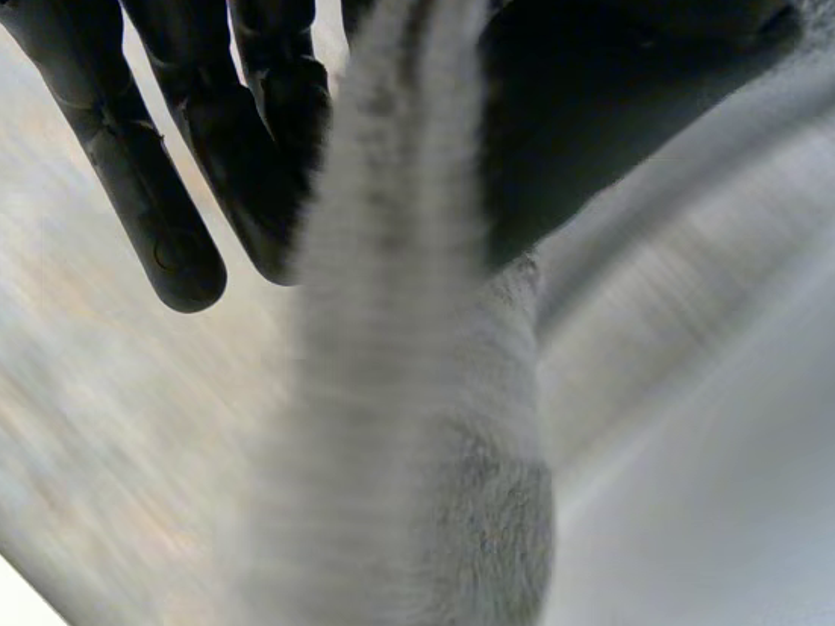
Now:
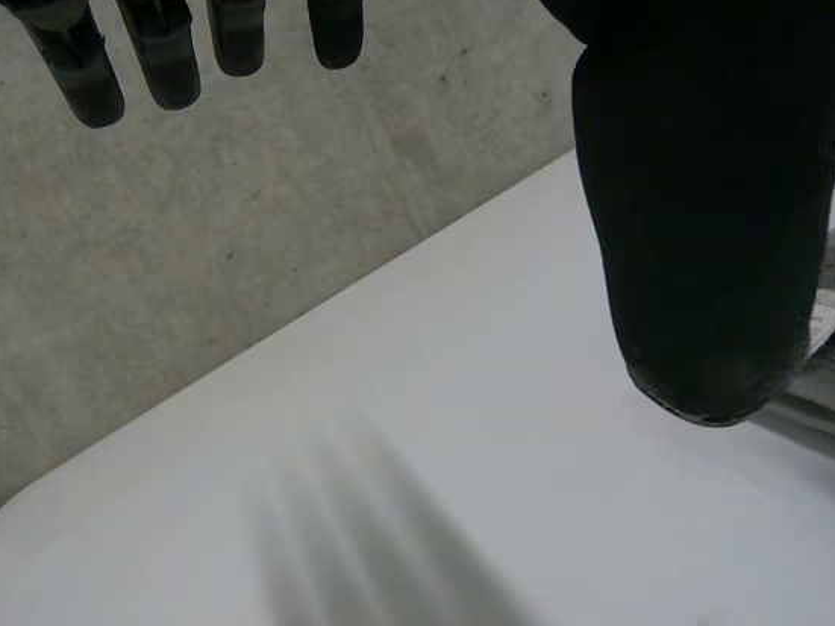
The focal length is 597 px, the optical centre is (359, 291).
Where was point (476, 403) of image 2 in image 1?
out of view
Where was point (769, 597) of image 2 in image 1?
out of view
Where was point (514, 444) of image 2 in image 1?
out of view
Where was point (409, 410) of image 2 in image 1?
out of view
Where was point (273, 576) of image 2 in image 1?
out of view
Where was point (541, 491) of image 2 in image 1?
out of view
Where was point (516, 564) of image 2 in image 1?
out of view
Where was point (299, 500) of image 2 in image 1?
out of view
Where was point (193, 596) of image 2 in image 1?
out of view
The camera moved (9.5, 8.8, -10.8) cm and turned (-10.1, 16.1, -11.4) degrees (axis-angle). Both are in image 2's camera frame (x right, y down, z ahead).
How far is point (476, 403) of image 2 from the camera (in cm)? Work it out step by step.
Same point in image 1: out of view, so can't triangulate
Depth ~ 36.9 cm
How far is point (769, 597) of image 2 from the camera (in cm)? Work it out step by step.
Same point in image 1: out of view, so can't triangulate
Depth ~ 19.6 cm
